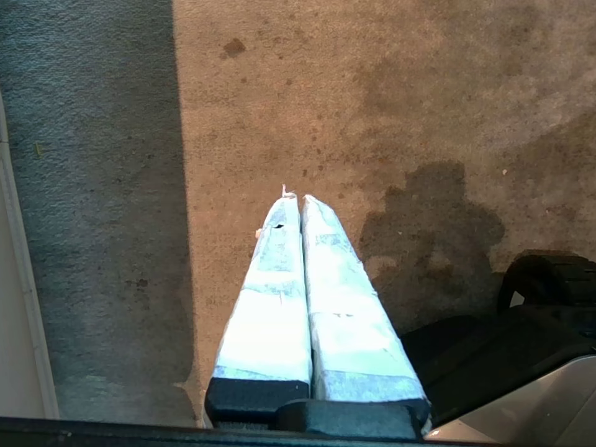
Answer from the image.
the surface at (396, 120)–the surface at (583, 122) distance ... 23 cm.
viewer distance to the surface at (396, 120) ... 51 cm.
depth at the surface at (583, 122) ... 53 cm.
the surface at (345, 35) distance from viewpoint ... 48 cm.
